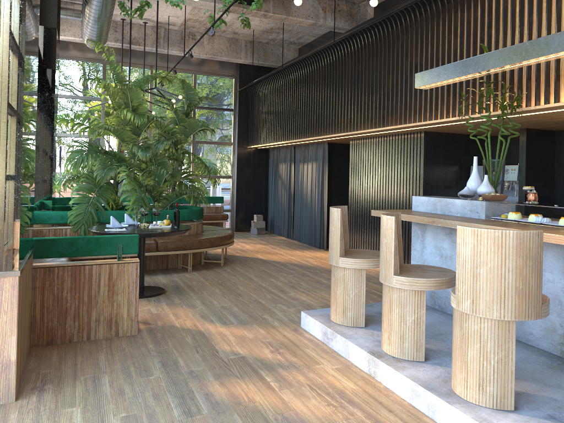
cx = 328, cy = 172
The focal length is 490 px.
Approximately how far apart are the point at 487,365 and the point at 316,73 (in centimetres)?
660

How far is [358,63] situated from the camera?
7295mm

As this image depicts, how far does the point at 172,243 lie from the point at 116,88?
2.47m

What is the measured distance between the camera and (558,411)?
2634 millimetres

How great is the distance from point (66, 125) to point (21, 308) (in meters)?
5.04

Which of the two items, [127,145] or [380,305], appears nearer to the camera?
[380,305]

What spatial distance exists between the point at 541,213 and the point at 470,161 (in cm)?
346

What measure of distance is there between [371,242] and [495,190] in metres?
3.57

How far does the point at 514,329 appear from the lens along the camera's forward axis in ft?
8.61

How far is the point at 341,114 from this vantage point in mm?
7741

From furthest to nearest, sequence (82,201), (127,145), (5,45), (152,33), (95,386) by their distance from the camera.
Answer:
1. (152,33)
2. (127,145)
3. (82,201)
4. (95,386)
5. (5,45)

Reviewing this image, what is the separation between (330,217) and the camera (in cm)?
418

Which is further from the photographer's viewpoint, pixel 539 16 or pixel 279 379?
pixel 539 16

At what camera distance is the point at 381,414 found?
9.36 ft

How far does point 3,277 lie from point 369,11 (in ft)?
24.0

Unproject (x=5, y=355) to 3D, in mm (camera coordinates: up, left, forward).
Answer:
(-1080, 1905, 2884)

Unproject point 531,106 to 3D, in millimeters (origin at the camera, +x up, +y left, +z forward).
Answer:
(615, -1877, 4533)

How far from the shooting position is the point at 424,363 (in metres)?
3.27

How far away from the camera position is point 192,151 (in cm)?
1142

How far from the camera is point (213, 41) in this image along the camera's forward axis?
10.8 metres

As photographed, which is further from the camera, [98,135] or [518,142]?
[98,135]

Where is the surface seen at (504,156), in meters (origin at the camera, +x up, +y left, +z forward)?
(0.14, -1.61, 4.49)

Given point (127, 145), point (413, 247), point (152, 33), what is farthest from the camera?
point (152, 33)
